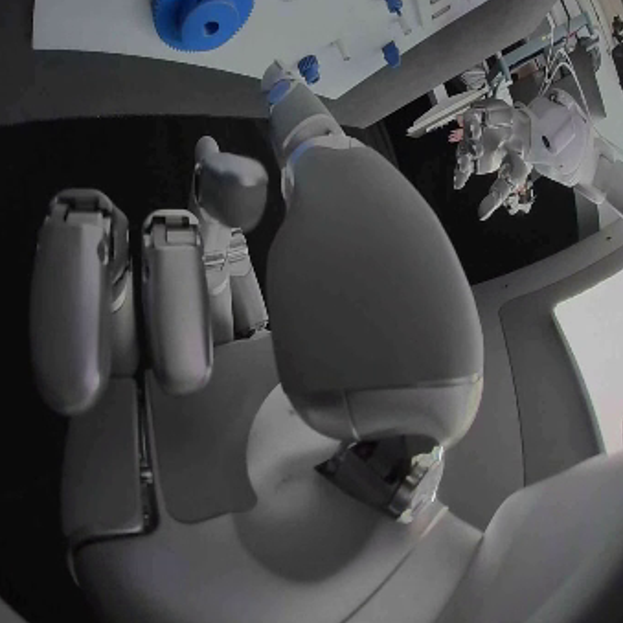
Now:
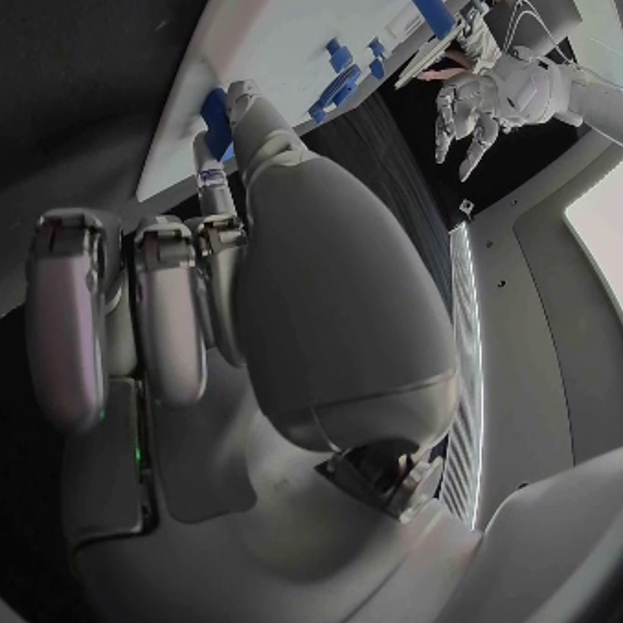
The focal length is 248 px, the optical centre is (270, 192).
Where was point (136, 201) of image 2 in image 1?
[41, 60]
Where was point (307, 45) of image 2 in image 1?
out of view
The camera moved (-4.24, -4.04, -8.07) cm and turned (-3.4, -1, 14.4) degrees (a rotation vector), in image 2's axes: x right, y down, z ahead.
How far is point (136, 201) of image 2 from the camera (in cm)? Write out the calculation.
In image 1: (41, 60)
Lens distortion: too large to triangulate
Depth ≈ 18.5 cm
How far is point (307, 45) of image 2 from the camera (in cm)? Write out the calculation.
In image 1: out of view, so can't triangulate
Depth ≈ 12.6 cm
